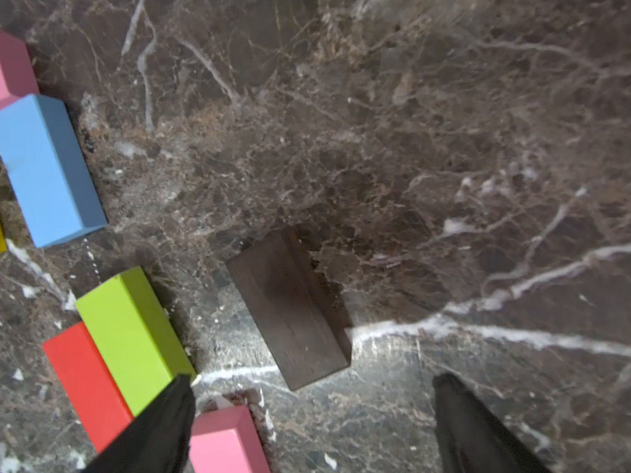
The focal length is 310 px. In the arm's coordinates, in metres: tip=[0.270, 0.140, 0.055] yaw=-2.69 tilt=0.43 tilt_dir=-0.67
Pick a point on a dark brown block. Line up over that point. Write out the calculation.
Dark brown block: at (286, 298)
Where the gripper would land: (328, 345)
Gap right in the image ~ -0.018 m
Gap up in the image ~ 0.018 m
Image right, in the arm's axes = (cos(yaw), sin(yaw)) = (cos(-2.69), sin(-2.69)) = (-0.900, -0.436)
Image up, in the arm's axes = (-sin(yaw), cos(yaw)) = (0.436, -0.900)
Move = gap right * image right + gap up * image up = -0.018 * (-0.900, -0.436) + 0.018 * (0.436, -0.900) = (0.024, -0.008) m
Target = tip + move = (0.270, 0.140) + (0.024, -0.008) = (0.294, 0.132) m
Distance to move = sqrt(0.024**2 + (-0.008)**2) = 0.025 m
Lined up to begin with (within 0.02 m)? 0.025 >= 0.02, so no
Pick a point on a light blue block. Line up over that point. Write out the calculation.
Light blue block: at (32, 129)
Where the gripper would land: (328, 345)
Gap right in the image ~ -0.133 m
Gap up in the image ~ 0.083 m
Image right, in the arm's axes = (cos(yaw), sin(yaw)) = (cos(-2.69), sin(-2.69)) = (-0.900, -0.436)
Image up, in the arm's axes = (-sin(yaw), cos(yaw)) = (0.436, -0.900)
Move = gap right * image right + gap up * image up = -0.133 * (-0.900, -0.436) + 0.083 * (0.436, -0.900) = (0.156, -0.017) m
Target = tip + move = (0.270, 0.140) + (0.156, -0.017) = (0.426, 0.123) m
Distance to move = sqrt(0.156**2 + (-0.017)**2) = 0.157 m
Lined up to begin with (within 0.02 m)? 0.157 >= 0.02, so no
